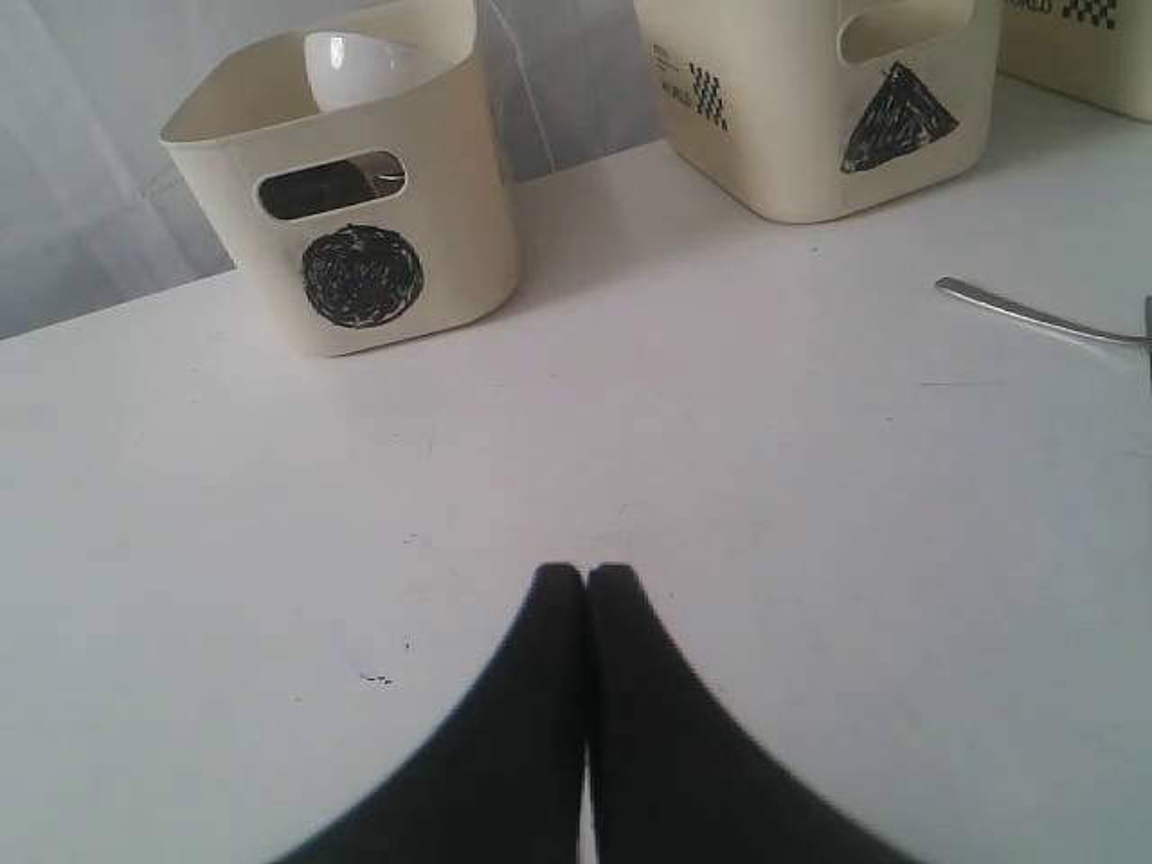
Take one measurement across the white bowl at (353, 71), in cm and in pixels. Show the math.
Actual size ~ 6.9 cm
Edges: (309, 75), (419, 49)
Size in pixels = sqrt((419 - 309)**2 + (75 - 49)**2) = 113 px
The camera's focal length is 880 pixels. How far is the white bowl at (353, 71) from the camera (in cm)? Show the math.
Distance = focal length * actual size / size in pixels = 880 * 6.9 / 113 = 53.7 cm
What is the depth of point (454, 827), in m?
0.063
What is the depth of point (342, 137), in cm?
43.5
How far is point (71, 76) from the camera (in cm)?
65.4
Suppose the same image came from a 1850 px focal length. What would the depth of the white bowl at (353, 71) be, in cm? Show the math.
Distance = focal length * actual size / size in pixels = 1850 * 6.9 / 113 = 113.0 cm
